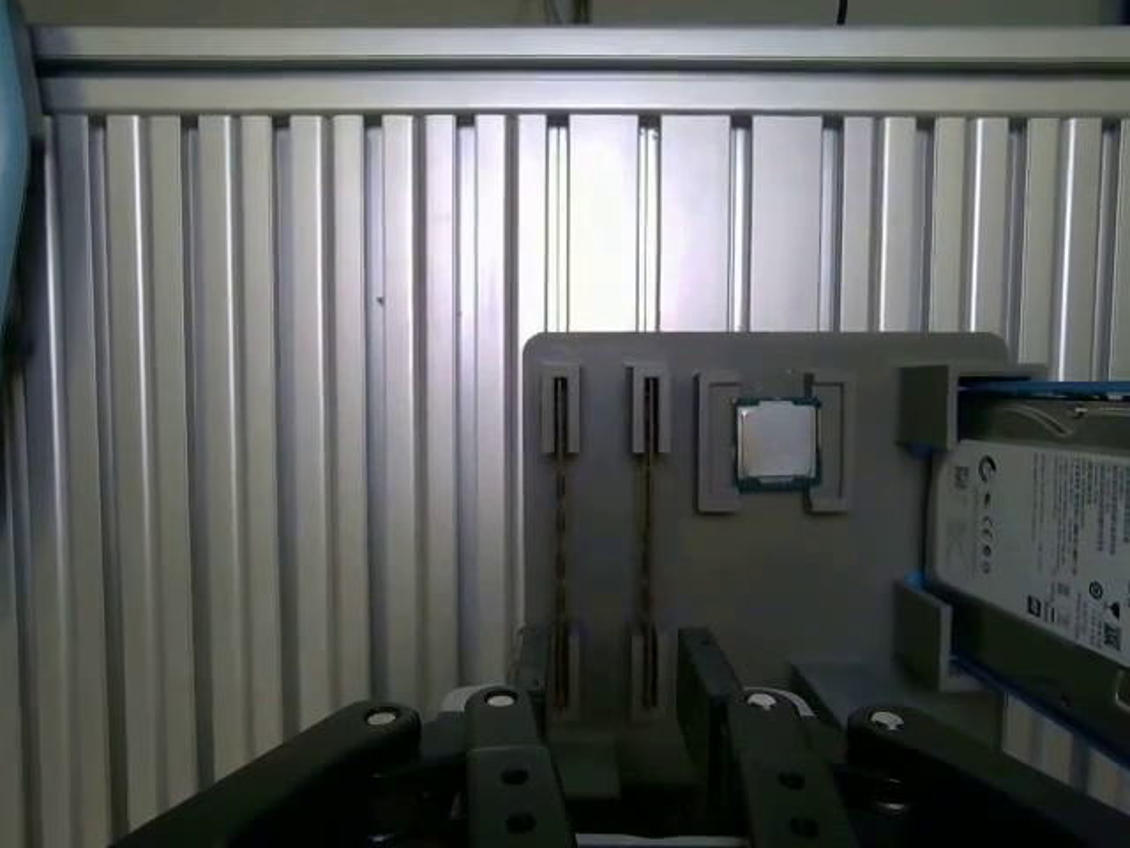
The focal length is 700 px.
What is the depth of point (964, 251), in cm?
29.9
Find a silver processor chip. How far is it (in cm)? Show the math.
Location: (779, 437)
Edge pixels: (777, 400), (777, 484)
Size in pixels = 484 − 400 = 84 px
Physical size ≈ 3.5 cm
Distance from the camera = focal length × physical size ÷ size in pixels = 700 × 3.5 ÷ 84 = 29.2 cm
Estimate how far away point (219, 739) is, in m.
0.312
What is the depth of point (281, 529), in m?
0.307
